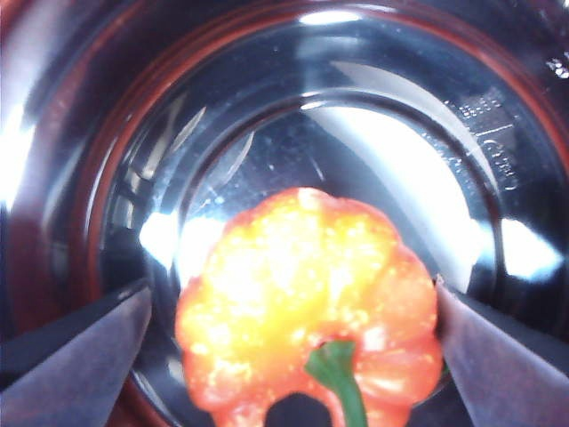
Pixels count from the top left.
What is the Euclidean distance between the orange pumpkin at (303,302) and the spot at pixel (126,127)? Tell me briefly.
Around 88 mm, point to point.
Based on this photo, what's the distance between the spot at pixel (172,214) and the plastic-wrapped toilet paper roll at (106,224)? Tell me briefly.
I can't answer that: there isn't a plastic-wrapped toilet paper roll in the photo.
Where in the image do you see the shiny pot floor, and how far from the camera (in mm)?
(399,132), 158 mm
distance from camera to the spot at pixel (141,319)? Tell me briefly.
107 mm, roughly.
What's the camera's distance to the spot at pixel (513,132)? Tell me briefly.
I'd estimate 144 mm.
